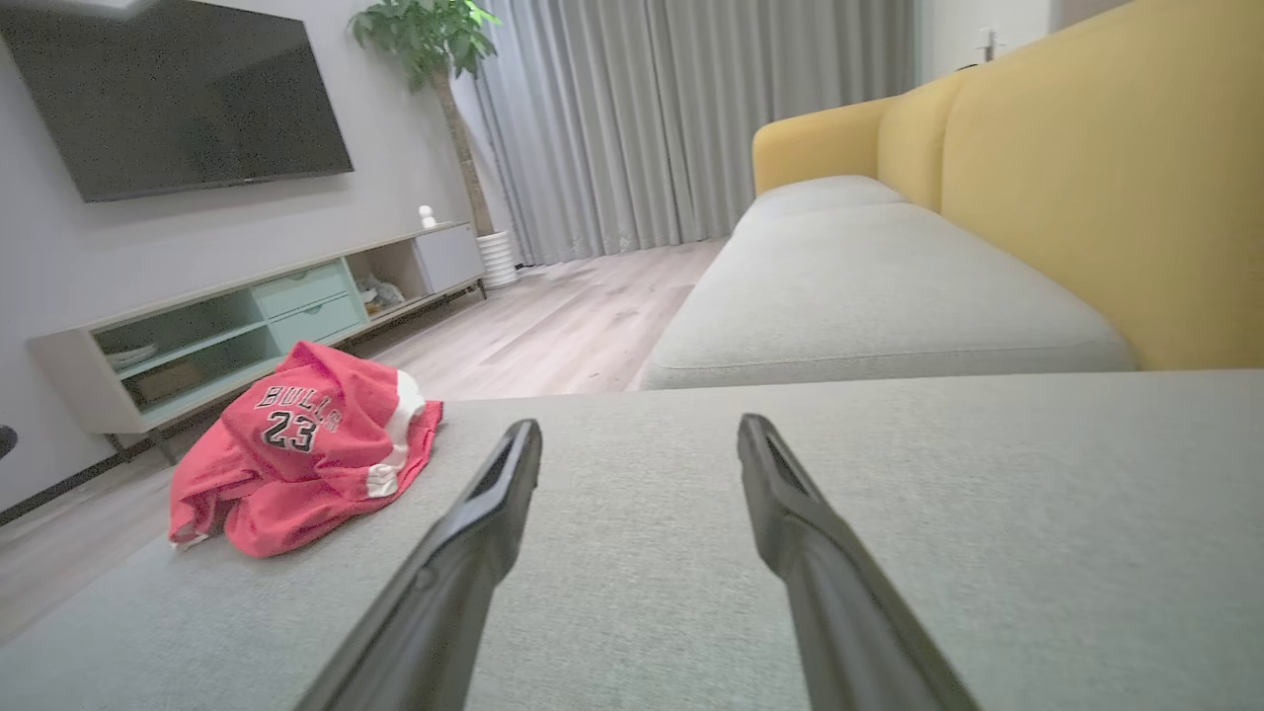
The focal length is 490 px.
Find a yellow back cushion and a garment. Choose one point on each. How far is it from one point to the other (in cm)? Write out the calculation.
Yellow back cushion: pixel (1103, 144), depth ≈ 57.7 cm
Garment: pixel (309, 455), depth ≈ 35.9 cm
Offset in the image plane ≈ 89.8 cm
Depth offset = 57.7 - 35.9 = 21.8 cm
Straight-line distance = √(offset in the image plane² + depth offset²) = √(89.8² + 21.8²) = 92.4 cm
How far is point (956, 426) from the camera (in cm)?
31.7
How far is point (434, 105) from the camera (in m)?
3.237
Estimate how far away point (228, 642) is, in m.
0.279
